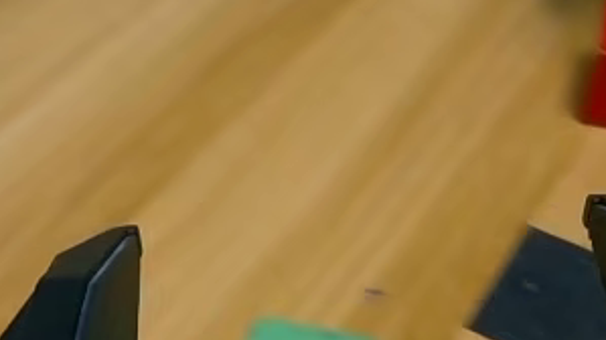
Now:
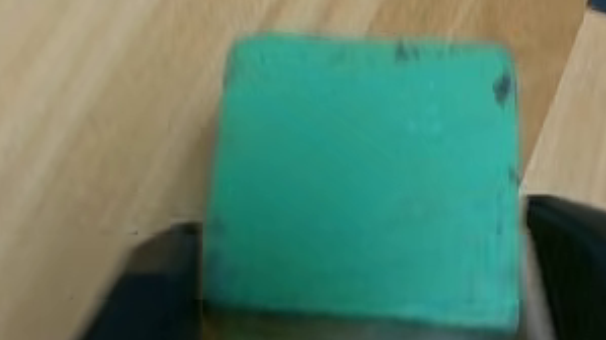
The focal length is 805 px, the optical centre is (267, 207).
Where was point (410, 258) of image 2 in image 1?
out of view
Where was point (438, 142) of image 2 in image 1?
out of view
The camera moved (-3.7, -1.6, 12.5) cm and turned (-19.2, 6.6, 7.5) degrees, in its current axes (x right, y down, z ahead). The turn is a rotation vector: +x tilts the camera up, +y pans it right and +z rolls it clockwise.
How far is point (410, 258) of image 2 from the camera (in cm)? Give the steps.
Match in image 1: out of view, so can't triangulate
Depth ≈ 11.0 cm
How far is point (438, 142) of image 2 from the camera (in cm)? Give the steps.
Match in image 1: out of view, so can't triangulate
Depth ≈ 11.6 cm
